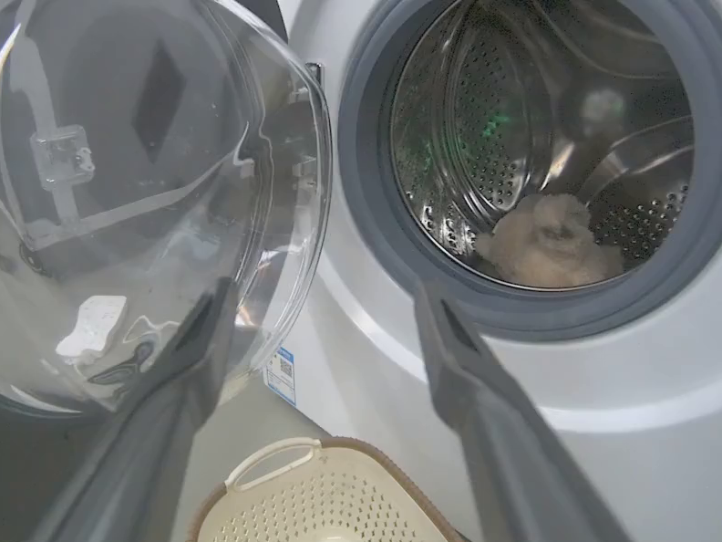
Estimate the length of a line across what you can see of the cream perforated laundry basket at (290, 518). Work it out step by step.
Actual size ≈ 24.9 cm
Edge pixels: (196, 518), (443, 518)
Size in pixels = 443 − 196 = 247 px
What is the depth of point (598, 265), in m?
0.500
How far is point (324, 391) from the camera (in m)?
0.648
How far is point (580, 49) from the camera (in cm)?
59.9
